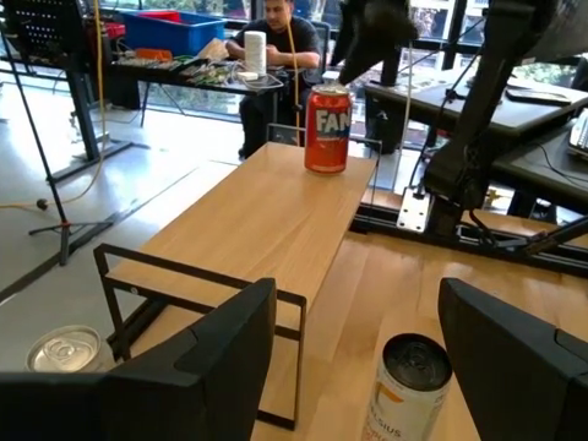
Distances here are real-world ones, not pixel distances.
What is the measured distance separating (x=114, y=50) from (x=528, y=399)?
2.683 meters

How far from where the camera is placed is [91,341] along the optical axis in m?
0.351

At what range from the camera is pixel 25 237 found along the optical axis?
2.145m

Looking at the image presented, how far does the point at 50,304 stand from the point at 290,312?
173.5 centimetres

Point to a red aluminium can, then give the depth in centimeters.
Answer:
(326, 126), 56.9 centimeters

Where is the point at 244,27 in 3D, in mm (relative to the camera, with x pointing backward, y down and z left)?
(-2446, -1177, 299)

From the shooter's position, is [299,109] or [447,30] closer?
[299,109]

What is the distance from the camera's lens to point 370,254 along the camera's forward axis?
0.679 m

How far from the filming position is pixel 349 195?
546 millimetres

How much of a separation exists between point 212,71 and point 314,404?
6.620ft

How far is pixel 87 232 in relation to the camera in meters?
2.188

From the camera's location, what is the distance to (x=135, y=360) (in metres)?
0.064

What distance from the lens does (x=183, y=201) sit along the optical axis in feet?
8.263

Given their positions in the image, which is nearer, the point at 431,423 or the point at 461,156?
the point at 431,423

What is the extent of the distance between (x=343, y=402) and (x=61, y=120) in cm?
389.6

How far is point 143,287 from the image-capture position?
0.374 meters

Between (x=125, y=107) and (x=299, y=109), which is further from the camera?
(x=125, y=107)

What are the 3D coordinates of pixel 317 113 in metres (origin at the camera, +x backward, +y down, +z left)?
(-0.562, -0.152, -0.035)
